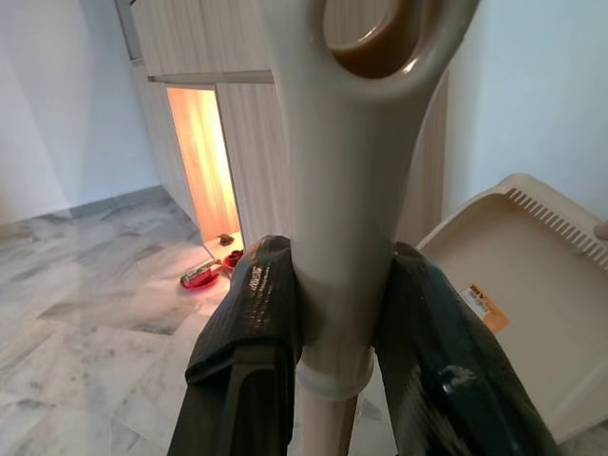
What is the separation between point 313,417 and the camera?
10.9cm

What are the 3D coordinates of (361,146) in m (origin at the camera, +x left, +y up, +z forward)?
(-0.008, 0.012, 0.060)

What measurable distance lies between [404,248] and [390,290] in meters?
0.01

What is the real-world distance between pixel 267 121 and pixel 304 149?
2.589ft

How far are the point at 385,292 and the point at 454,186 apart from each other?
1.00 meters

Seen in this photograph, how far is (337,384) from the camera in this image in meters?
0.10

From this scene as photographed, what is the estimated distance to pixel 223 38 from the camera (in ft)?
2.96

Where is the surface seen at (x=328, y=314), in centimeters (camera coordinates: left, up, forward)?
(-0.5, -1.9, 8.3)

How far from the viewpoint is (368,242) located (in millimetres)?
71

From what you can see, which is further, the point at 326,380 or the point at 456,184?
the point at 456,184

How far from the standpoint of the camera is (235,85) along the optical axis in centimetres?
92.5

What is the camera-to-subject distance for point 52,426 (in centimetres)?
102.0

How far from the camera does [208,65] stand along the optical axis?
1.05 metres

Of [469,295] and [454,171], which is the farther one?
[454,171]

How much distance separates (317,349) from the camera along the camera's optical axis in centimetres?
9.0

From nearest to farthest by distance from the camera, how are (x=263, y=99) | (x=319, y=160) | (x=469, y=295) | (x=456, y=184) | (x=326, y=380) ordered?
(x=319, y=160) → (x=326, y=380) → (x=469, y=295) → (x=263, y=99) → (x=456, y=184)

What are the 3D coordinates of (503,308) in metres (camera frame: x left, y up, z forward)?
(-0.253, -0.107, 0.495)

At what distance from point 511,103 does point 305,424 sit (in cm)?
88.5

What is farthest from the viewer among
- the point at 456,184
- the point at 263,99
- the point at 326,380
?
the point at 456,184

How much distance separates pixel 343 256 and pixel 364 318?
0.062 feet

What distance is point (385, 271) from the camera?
7.8 cm

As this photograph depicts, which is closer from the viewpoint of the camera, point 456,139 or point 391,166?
point 391,166

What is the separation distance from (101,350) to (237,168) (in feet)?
2.54
